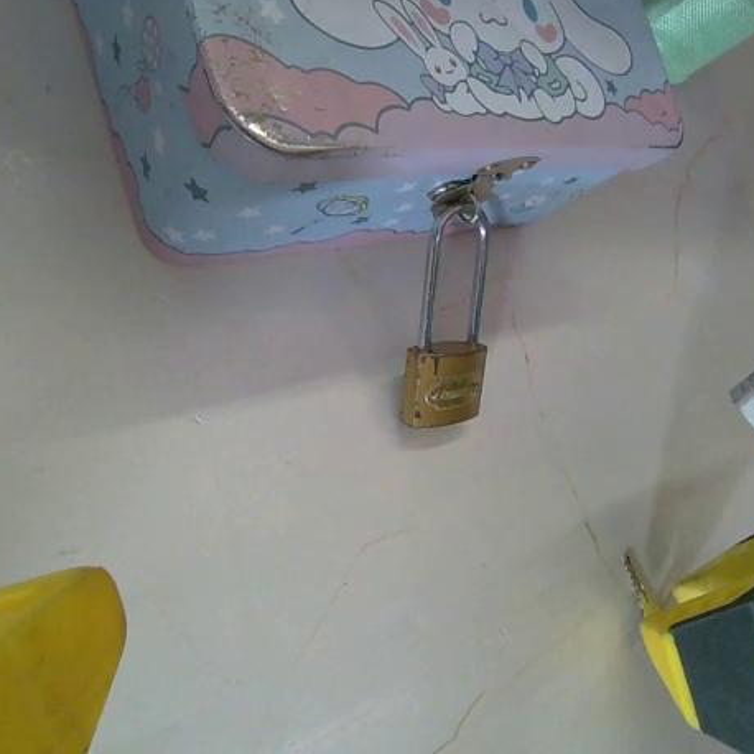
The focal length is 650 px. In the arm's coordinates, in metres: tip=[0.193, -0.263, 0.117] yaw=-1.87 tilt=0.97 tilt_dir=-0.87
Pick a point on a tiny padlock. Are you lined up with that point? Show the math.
Tiny padlock: pixel (446, 382)
Going straight down, the gripper lands at: (206, 588)
Offset right in the image: about 0.066 m
Offset up in the image: about 0.062 m
Image right, in the arm's axes = (cos(yaw), sin(yaw)) = (cos(-1.87), sin(-1.87)) = (-0.295, -0.956)
Image up, in the arm's axes = (-sin(yaw), cos(yaw)) = (0.956, -0.295)
Move = offset right * image right + offset up * image up = 0.066 * (-0.295, -0.956) + 0.062 * (0.956, -0.295) = (0.040, -0.081) m
New position = tip + move = (0.193, -0.263) + (0.040, -0.081) = (0.233, -0.344) m
Distance to move = sqrt(0.040^2 + (-0.081)^2) = 0.090 m
Lined up (within 0.02 m)? 0.090 >= 0.02, so no
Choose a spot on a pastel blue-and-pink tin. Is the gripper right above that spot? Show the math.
Pastel blue-and-pink tin: pixel (335, 112)
Going straight down, the gripper lands at: (206, 588)
Offset right in the image: about -0.007 m, after correcting for the viewing angle (in raw pixels, the point is right of the landing spot)
Offset up in the image: about 0.098 m
Image right, in the arm's axes = (cos(yaw), sin(yaw)) = (cos(-1.87), sin(-1.87)) = (-0.295, -0.956)
Image up, in the arm's axes = (-sin(yaw), cos(yaw)) = (0.956, -0.295)
Move = offset right * image right + offset up * image up = -0.007 * (-0.295, -0.956) + 0.098 * (0.956, -0.295) = (0.096, -0.022) m
New position = tip + move = (0.193, -0.263) + (0.096, -0.022) = (0.289, -0.285) m
Distance to move = sqrt(0.096^2 + (-0.022)^2) = 0.098 m
Lined up (within 0.02 m)? 0.098 >= 0.02, so no
